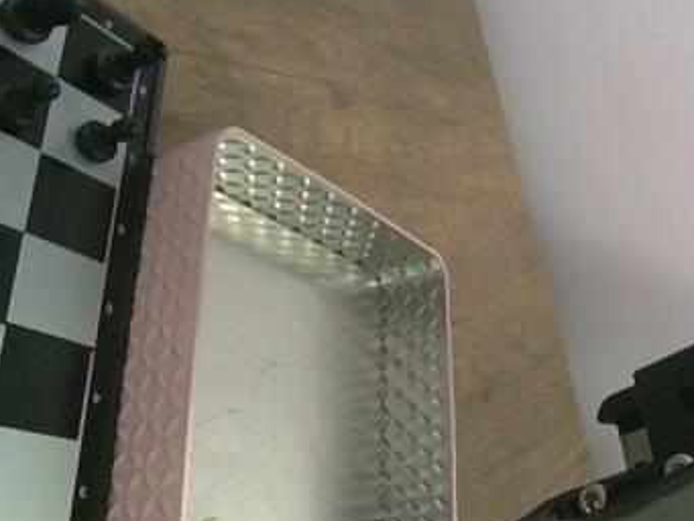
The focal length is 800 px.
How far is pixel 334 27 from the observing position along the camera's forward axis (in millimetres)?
504

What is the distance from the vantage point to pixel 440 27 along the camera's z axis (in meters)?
0.632

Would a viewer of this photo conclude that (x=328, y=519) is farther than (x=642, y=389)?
Yes

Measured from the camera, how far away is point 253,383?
0.368 metres

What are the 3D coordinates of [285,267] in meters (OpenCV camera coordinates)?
(-0.029, 0.004, 0.405)

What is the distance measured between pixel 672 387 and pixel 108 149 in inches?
8.98

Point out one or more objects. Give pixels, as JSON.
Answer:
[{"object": "pink tray", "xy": [452, 395]}]

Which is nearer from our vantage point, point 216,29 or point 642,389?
point 642,389

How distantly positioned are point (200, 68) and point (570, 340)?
0.463 metres

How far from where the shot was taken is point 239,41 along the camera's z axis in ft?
1.399

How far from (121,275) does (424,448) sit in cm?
19.0

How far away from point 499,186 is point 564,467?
235mm

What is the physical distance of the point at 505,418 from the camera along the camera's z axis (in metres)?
0.562

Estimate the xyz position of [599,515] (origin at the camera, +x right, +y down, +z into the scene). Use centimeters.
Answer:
(3.5, 3.6, 10.6)

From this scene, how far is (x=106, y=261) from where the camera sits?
307 millimetres

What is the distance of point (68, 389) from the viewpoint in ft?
0.922

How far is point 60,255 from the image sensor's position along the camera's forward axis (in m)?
0.292
